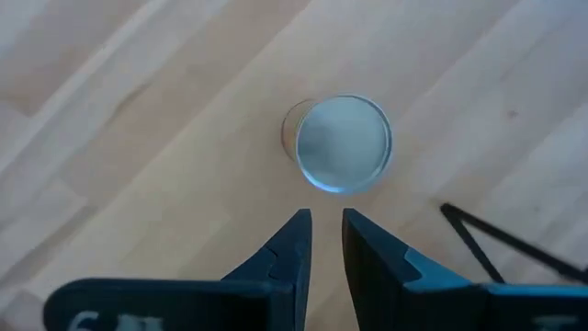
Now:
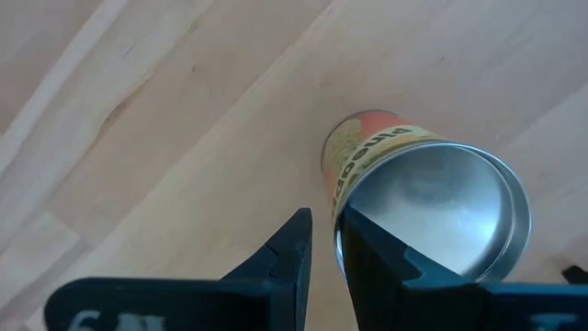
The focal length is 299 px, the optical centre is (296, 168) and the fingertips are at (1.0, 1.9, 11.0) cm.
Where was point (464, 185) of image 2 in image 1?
[366, 140]
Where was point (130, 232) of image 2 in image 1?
[130, 195]
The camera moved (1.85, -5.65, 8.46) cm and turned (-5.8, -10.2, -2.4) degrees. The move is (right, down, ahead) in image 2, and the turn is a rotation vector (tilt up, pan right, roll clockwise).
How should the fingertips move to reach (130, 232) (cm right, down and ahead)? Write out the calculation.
Match in image 1: (130, 195)
Lens distortion: small
Corrected for the turn = (130, 195) rotated by (5.8, 10.2, 2.4) degrees = (194, 158)
Parallax in y = 158 - 232 = -74 px
Pixels from centre = 158 - 168 = -10 px
Depth = (focal length * move down - pixels from centre * move ahead) / parallax = (299 * (-5.65) - (-10) * 8.46) / (-74) = (-1689.35 - (-84.6)) / (-74) = -1604.75 / (-74) = 21.7 cm
Right of the camera ~ -12.2 cm
Down from the camera ~ 4.7 cm
From the fingertips = (right, down, depth) - fingertips = (-12.2, 4.7, 21.7) - (1.0, 1.9, 11.0) = (-13.2, 2.8, 10.7) cm
Between the fingers? no
